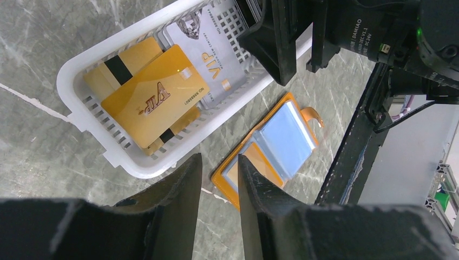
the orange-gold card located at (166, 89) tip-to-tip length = 0.084 meters
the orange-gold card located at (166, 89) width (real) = 0.053 meters
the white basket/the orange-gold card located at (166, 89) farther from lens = the orange-gold card
